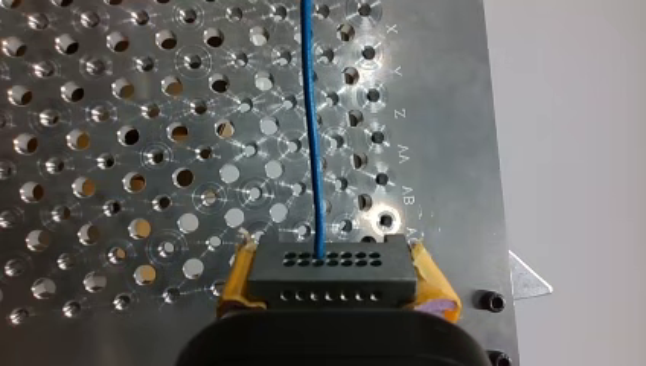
the black connector located at (x=331, y=276) further than 50 millimeters from cam
Format: JSON

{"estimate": true}

Checking: how far is the point at (x=579, y=253) from my camera right now in millimetres? Format: JSON

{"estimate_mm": 265}

What's the depth to the point at (x=169, y=220) in millimetres? Format: JSON

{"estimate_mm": 201}

Out of the point at (x=346, y=87) and the point at (x=628, y=295), which one is the farther away? Format: JSON

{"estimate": "point at (x=628, y=295)"}

Tell me how far into the scene the point at (x=250, y=109) sits, measured from the camera. [millimetres] Format: JSON

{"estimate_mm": 209}

what depth is the point at (x=328, y=95) at
[millimetres] Format: JSON

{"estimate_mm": 215}

Along the viewing direction, how far away is the point at (x=121, y=72) in millimetres? Format: JSON

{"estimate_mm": 198}

